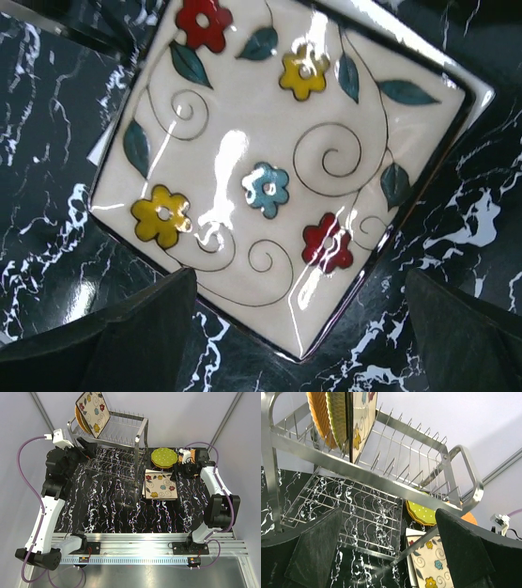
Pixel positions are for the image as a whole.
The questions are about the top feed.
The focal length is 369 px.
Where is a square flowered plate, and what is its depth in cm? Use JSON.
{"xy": [273, 160], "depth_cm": 25.1}
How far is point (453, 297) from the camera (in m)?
0.106
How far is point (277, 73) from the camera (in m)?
0.241
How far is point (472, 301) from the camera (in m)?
0.106
